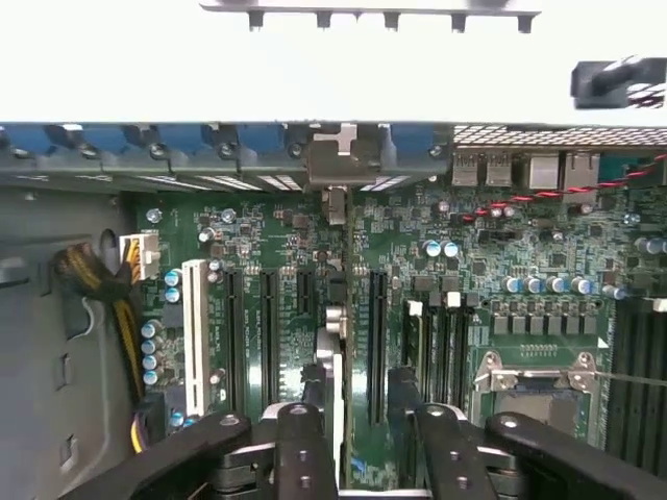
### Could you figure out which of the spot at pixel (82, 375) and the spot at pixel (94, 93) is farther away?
the spot at pixel (82, 375)

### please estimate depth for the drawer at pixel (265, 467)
I don't see the drawer anywhere in the frame.

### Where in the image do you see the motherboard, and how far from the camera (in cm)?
(491, 260), 23.4cm

